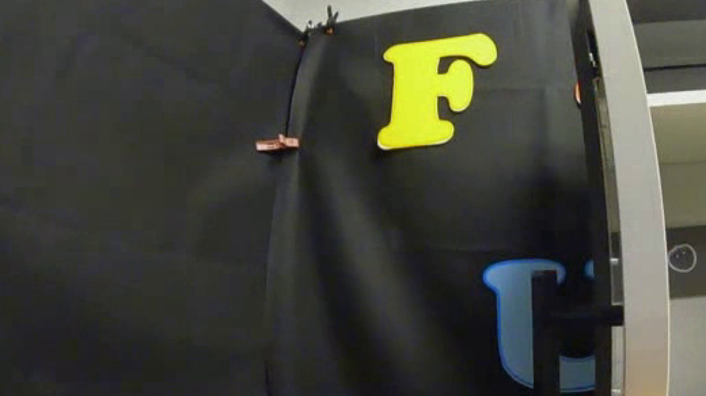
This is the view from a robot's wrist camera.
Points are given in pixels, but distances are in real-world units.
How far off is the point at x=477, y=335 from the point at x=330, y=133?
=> 63.9cm
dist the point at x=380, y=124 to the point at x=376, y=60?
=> 21.7cm
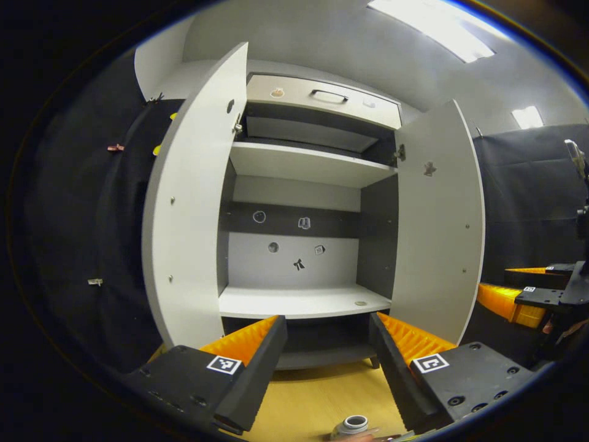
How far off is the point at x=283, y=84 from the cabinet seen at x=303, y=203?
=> 49.0cm
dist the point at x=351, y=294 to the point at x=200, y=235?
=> 50.6cm
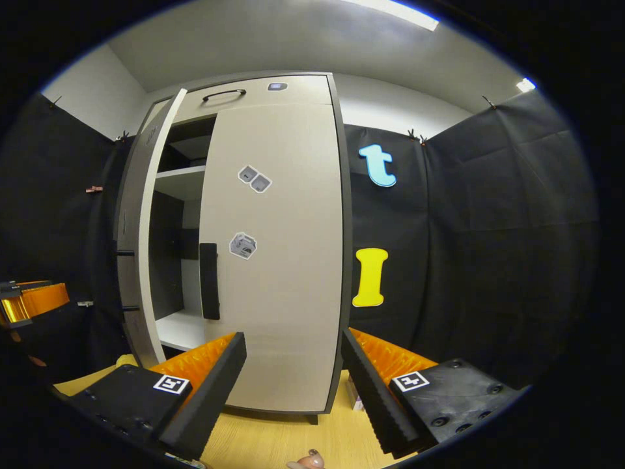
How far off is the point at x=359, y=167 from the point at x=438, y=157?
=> 50.6cm
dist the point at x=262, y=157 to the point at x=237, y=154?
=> 4.4cm
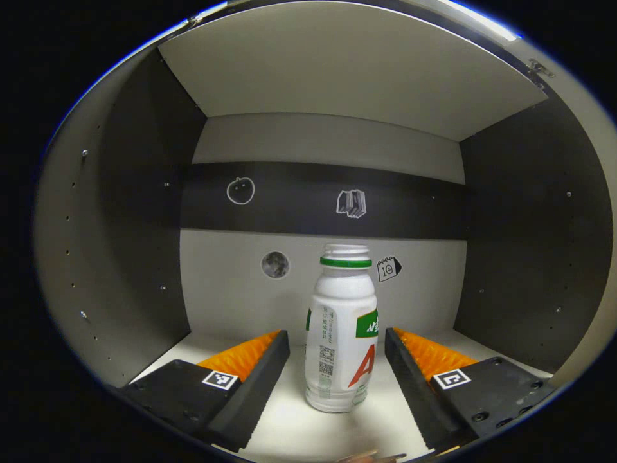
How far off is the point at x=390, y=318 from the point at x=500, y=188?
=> 30.5cm
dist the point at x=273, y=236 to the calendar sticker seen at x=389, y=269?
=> 18.1cm
